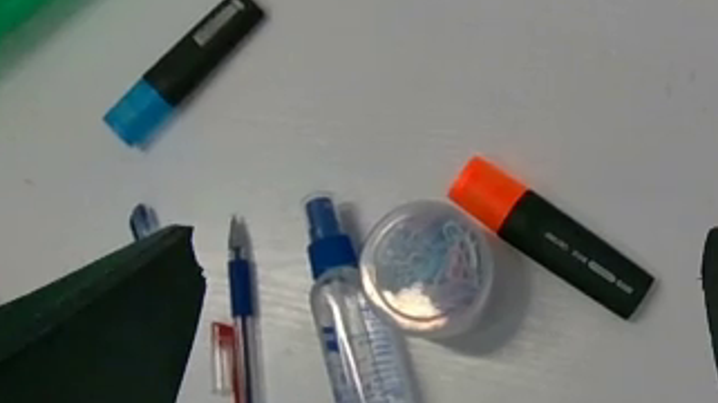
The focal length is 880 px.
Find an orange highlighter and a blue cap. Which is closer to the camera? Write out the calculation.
Orange highlighter: at (495, 198), depth ≈ 42.2 cm
Blue cap: at (142, 110), depth ≈ 47.9 cm
Compare the depths: 42.2 < 47.9
Answer: orange highlighter
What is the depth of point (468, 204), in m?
0.429
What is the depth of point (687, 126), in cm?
42.9
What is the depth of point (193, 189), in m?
0.475
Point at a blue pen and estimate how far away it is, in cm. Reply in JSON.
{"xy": [242, 283], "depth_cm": 44.8}
